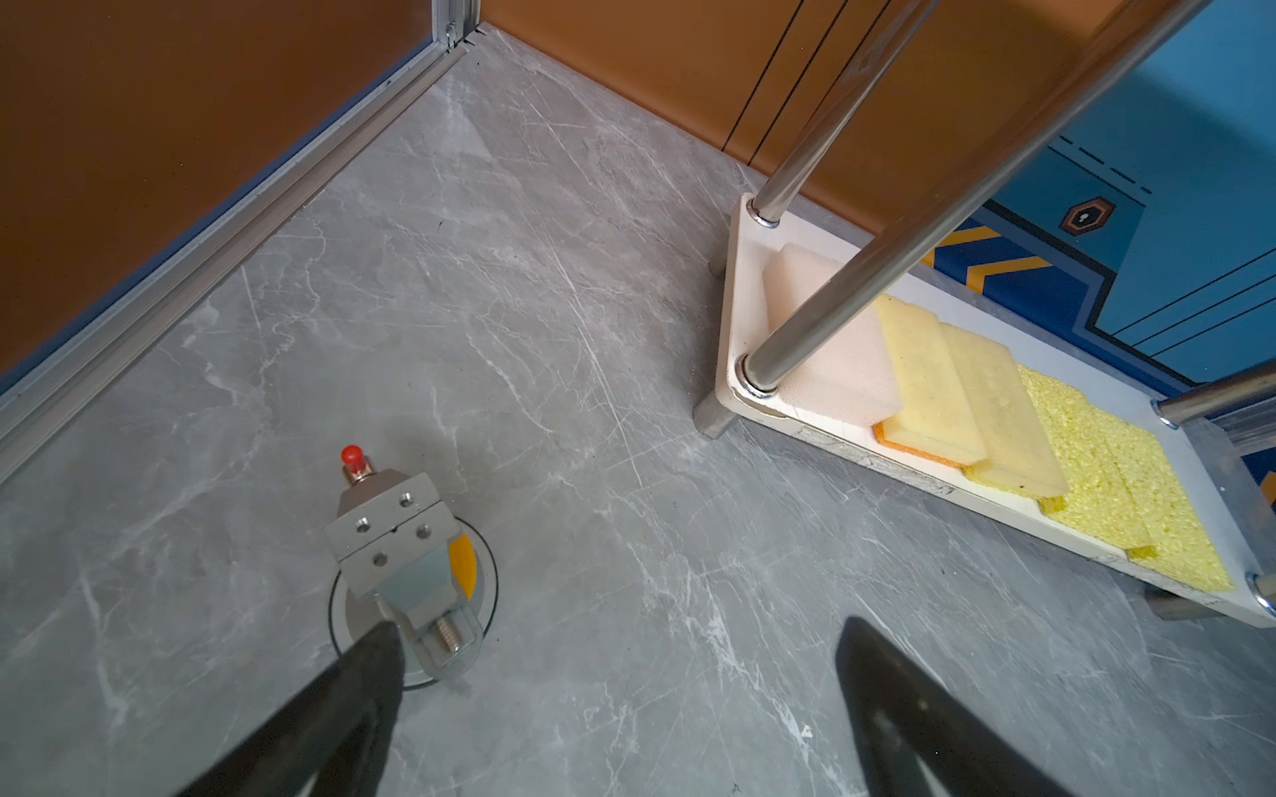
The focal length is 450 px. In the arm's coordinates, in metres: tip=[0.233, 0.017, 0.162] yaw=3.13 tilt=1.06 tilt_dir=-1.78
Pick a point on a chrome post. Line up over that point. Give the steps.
Chrome post: at (898, 244)
Spot straight below the gripper: (511, 672)
Offset right in the image ~ 0.115 m
Offset up in the image ~ 0.136 m
Image right, in the arm's axes = (cos(yaw), sin(yaw)) = (cos(3.13), sin(3.13)) = (-1.000, 0.012)
Image up, in the arm's axes = (-sin(yaw), cos(yaw)) = (-0.012, -1.000)
Move = offset right * image right + offset up * image up = 0.115 * (-1.000, 0.012) + 0.136 * (-0.012, -1.000) = (-0.117, -0.135) m
New position = tip + move = (0.233, 0.017) + (-0.117, -0.135) = (0.116, -0.118) m
Distance to move = sqrt((-0.117)**2 + (-0.135)**2) = 0.179 m
Lined up before moving (within 0.02 m)? 0.179 >= 0.02, so no
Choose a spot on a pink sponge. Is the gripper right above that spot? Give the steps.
Pink sponge: at (843, 376)
Spot straight below the gripper: (511, 672)
Offset right in the image ~ 0.160 m
Offset up in the image ~ 0.136 m
Image right, in the arm's axes = (cos(yaw), sin(yaw)) = (cos(3.13), sin(3.13)) = (-1.000, 0.012)
Image up, in the arm's axes = (-sin(yaw), cos(yaw)) = (-0.012, -1.000)
Move = offset right * image right + offset up * image up = 0.160 * (-1.000, 0.012) + 0.136 * (-0.012, -1.000) = (-0.162, -0.134) m
New position = tip + move = (0.233, 0.017) + (-0.162, -0.134) = (0.071, -0.117) m
Distance to move = sqrt((-0.162)**2 + (-0.134)**2) = 0.210 m
Lined up (within 0.02 m)? 0.210 >= 0.02, so no
